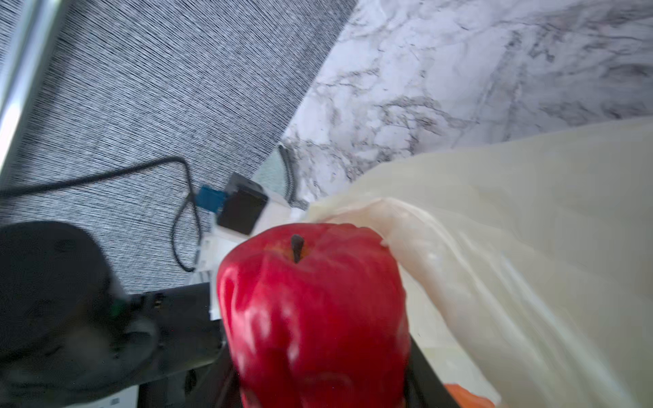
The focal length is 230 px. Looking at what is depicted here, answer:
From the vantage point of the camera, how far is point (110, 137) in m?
0.438

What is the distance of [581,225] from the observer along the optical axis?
196 mm

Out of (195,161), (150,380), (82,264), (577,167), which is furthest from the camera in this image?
(195,161)

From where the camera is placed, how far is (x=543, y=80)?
0.799 ft

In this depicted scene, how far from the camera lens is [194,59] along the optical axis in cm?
44.5

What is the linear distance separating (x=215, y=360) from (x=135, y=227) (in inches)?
23.52

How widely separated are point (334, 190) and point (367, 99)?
0.163 metres

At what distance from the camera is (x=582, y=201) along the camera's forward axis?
7.86 inches

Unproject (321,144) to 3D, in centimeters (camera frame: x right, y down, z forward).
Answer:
(0.6, -9.9, 44.6)

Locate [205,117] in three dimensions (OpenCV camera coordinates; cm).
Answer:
(-24.9, -16.7, 50.5)

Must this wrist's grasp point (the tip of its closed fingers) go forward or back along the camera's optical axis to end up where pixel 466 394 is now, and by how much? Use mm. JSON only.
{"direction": "back", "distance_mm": 36}

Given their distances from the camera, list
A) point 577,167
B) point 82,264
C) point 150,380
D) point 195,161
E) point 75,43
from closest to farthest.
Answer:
1. point 82,264
2. point 150,380
3. point 577,167
4. point 75,43
5. point 195,161

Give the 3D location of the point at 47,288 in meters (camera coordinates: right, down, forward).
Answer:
(-0.119, 0.037, 0.100)

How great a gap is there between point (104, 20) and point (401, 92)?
19.02 inches

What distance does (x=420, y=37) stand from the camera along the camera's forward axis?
367mm

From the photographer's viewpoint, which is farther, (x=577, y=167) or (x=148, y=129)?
(x=148, y=129)

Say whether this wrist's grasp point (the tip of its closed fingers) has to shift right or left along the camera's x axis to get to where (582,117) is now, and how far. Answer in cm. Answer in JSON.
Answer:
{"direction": "right", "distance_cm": 24.9}

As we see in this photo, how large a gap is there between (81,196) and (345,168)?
0.527m

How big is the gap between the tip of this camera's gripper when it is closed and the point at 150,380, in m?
0.128

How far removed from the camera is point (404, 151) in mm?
327

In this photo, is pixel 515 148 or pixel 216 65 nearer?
pixel 515 148

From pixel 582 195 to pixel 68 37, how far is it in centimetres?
68.0

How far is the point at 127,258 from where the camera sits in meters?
0.562

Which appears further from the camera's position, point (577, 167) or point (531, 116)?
point (531, 116)

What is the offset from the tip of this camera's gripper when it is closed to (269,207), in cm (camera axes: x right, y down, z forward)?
(-3.5, -4.5, 6.4)

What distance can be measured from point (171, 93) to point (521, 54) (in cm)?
56.2

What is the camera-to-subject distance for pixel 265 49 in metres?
0.483
